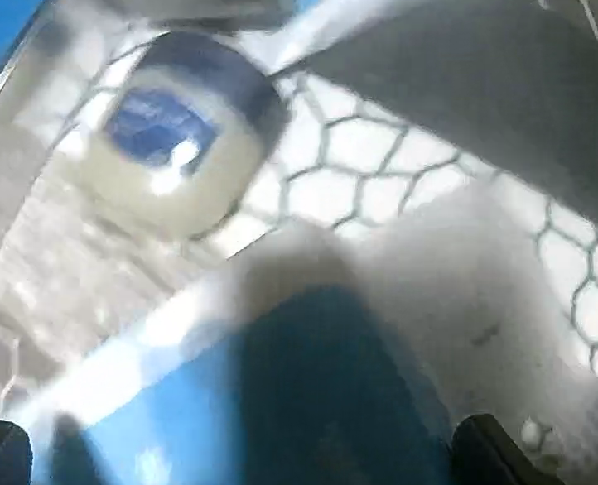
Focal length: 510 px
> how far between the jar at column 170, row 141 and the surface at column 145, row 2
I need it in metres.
0.091
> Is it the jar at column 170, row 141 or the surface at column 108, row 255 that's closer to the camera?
jar at column 170, row 141
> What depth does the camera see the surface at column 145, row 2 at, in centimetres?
22.3
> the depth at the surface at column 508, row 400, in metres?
0.184
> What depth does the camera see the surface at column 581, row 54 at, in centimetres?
20.9
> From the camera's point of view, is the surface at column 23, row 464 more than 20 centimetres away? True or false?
false
